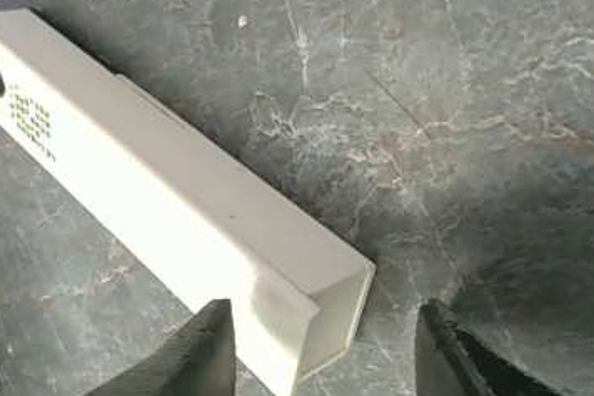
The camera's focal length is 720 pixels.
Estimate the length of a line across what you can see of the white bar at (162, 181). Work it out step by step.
True span ≈ 3.5 cm
Endpoints: (112, 233), (206, 137)
Span in the image = √((206 - 112)² + (233 - 137)²) = 134 px
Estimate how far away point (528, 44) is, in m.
0.119
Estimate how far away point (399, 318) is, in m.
0.164
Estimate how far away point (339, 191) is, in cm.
16.3
